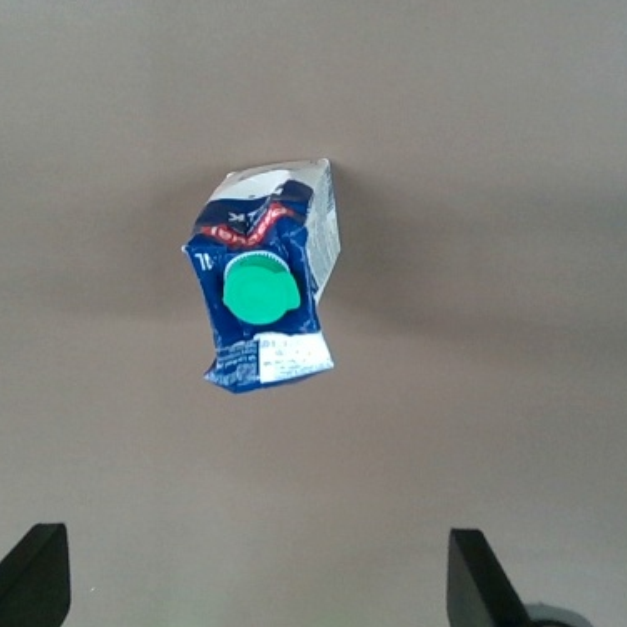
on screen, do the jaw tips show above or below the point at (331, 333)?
In the photo, the jaw tips are below the point at (331, 333).

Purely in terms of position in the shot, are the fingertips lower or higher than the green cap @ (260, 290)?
The fingertips are lower in the shot.

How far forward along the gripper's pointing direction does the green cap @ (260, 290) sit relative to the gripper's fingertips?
Roughly 13.4 centimeters ahead of the tips.

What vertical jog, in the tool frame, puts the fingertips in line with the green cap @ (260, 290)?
It's 5.3 centimeters up.

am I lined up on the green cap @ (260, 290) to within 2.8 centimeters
no

